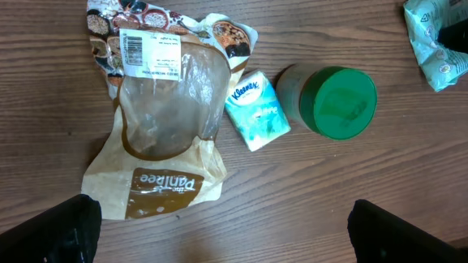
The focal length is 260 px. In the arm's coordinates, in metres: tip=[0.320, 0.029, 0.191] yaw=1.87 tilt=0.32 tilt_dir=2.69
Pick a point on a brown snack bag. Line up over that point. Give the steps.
Brown snack bag: at (171, 58)
Where the gripper would land: (184, 116)
Gap right in the picture ≈ -0.011 m
Gap up in the picture ≈ 0.053 m
Picture right, in the arm's axes = (cos(yaw), sin(yaw)) = (cos(1.87), sin(1.87)) = (-0.295, 0.956)
Picture up, in the arm's axes = (-sin(yaw), cos(yaw)) = (-0.956, -0.295)
Move = gap right × picture right + gap up × picture up = -0.011 × (-0.295, 0.956) + 0.053 × (-0.956, -0.295) = (-0.047, -0.026) m
Goal = tip + move = (0.320, 0.029) + (-0.047, -0.026) = (0.273, 0.003) m
Length of the move = √((-0.047)² + (-0.026)²) = 0.054 m
Lined up before the move (within 0.02 m)? 0.054 ≥ 0.02, so no
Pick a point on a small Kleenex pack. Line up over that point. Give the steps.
Small Kleenex pack: at (252, 105)
Where the gripper would land: (184, 116)
Gap right in the picture ≈ 0.072 m
Gap up in the picture ≈ 0.005 m
Picture right, in the arm's axes = (cos(yaw), sin(yaw)) = (cos(1.87), sin(1.87)) = (-0.295, 0.956)
Picture up, in the arm's axes = (-sin(yaw), cos(yaw)) = (-0.956, -0.295)
Move = gap right × picture right + gap up × picture up = 0.072 × (-0.295, 0.956) + 0.005 × (-0.956, -0.295) = (-0.026, 0.067) m
Goal = tip + move = (0.320, 0.029) + (-0.026, 0.067) = (0.294, 0.096) m
Length of the move = √((-0.026)² + 0.067²) = 0.072 m
Lined up before the move (within 0.02 m)? 0.072 ≥ 0.02, so no
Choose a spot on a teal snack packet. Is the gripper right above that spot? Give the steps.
Teal snack packet: at (436, 8)
Where the gripper would land: (184, 116)
Gap right in the picture ≈ 0.301 m
Gap up in the picture ≈ 0.113 m
Picture right, in the arm's axes = (cos(yaw), sin(yaw)) = (cos(1.87), sin(1.87)) = (-0.295, 0.956)
Picture up, in the arm's axes = (-sin(yaw), cos(yaw)) = (-0.956, -0.295)
Move = gap right × picture right + gap up × picture up = 0.301 × (-0.295, 0.956) + 0.113 × (-0.956, -0.295) = (-0.197, 0.254) m
Goal = tip + move = (0.320, 0.029) + (-0.197, 0.254) = (0.123, 0.283) m
Length of the move = √((-0.197)² + 0.254²) = 0.321 m
Lined up (within 0.02 m)? 0.321 ≥ 0.02, so no
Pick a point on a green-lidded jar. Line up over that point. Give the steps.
Green-lidded jar: at (328, 97)
Where the gripper would land: (184, 116)
Gap right in the picture ≈ 0.123 m
Gap up in the picture ≈ 0.021 m
Picture right, in the arm's axes = (cos(yaw), sin(yaw)) = (cos(1.87), sin(1.87)) = (-0.295, 0.956)
Picture up, in the arm's axes = (-sin(yaw), cos(yaw)) = (-0.956, -0.295)
Move = gap right × picture right + gap up × picture up = 0.123 × (-0.295, 0.956) + 0.021 × (-0.956, -0.295) = (-0.056, 0.111) m
Goal = tip + move = (0.320, 0.029) + (-0.056, 0.111) = (0.264, 0.140) m
Length of the move = √((-0.056)² + 0.111²) = 0.124 m
Lined up before the move (within 0.02 m)? 0.124 ≥ 0.02, so no
